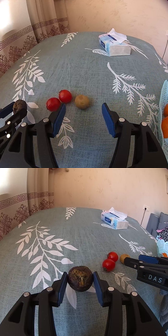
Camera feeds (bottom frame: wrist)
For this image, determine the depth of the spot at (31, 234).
I'd estimate 239 mm.

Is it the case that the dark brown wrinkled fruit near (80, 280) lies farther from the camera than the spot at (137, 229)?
no

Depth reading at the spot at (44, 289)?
It's roughly 70 mm from the lens.

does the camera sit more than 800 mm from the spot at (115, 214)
no

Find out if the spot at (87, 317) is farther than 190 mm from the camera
no

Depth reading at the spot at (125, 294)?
Depth: 68 mm.

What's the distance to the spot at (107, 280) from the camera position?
I'd say 154 mm.

